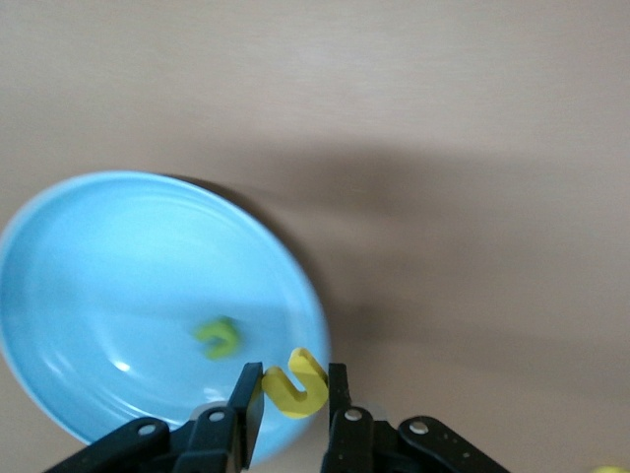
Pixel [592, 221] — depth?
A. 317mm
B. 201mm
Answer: B. 201mm
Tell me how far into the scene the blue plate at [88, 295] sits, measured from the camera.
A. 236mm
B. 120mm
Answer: A. 236mm
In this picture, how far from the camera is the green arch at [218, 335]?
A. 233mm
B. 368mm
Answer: A. 233mm
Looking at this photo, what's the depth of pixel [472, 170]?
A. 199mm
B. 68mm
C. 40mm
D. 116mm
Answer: A. 199mm
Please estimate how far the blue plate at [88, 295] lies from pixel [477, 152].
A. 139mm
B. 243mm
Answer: B. 243mm
